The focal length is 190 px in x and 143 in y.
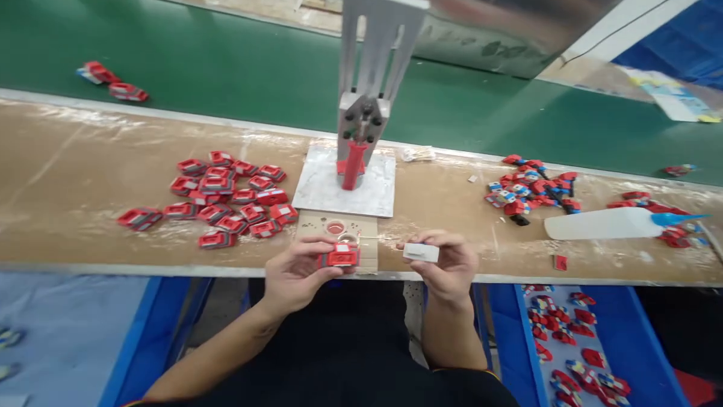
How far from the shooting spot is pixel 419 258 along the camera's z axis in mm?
194

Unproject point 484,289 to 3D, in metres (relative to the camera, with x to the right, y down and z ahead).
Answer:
(0.379, 0.348, 0.564)

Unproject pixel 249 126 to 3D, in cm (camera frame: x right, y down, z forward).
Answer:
(-25.8, -23.7, 44.5)

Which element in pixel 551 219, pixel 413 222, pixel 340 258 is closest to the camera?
pixel 340 258

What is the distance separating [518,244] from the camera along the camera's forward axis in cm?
42.4

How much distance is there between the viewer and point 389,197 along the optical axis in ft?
1.303

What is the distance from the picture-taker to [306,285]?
0.210 metres

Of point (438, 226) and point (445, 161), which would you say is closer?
point (438, 226)

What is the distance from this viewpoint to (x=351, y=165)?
24.0 centimetres

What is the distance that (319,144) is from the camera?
436 mm

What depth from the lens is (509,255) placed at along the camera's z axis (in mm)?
408

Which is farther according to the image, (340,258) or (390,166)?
(390,166)

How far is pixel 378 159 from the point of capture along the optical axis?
0.439 m

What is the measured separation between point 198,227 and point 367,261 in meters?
0.311

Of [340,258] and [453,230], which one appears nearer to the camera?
[340,258]

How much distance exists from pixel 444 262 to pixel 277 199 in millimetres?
312

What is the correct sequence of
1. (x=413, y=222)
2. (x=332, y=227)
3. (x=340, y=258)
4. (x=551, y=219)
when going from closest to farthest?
(x=340, y=258) < (x=332, y=227) < (x=413, y=222) < (x=551, y=219)

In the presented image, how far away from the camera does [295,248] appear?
0.690 ft

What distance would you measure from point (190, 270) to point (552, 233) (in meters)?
0.767

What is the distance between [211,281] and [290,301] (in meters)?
0.453

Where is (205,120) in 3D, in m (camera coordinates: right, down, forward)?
(-0.362, -0.256, 0.450)

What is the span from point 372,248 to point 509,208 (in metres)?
0.370

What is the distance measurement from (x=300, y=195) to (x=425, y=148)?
0.339 m
